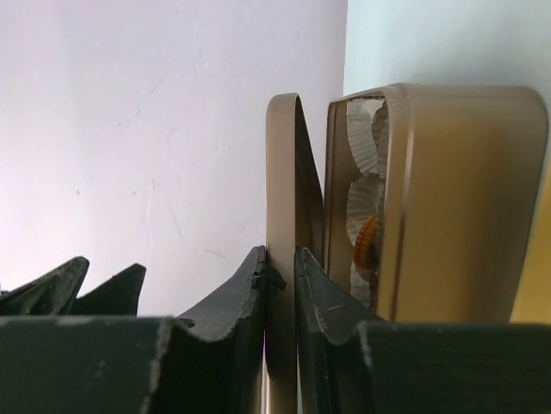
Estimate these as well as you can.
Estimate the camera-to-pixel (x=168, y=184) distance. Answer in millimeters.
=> Approximately 645 millimeters.
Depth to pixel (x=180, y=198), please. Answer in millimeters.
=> Approximately 651 millimeters.
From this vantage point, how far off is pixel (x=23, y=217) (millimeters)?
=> Approximately 663 millimeters.
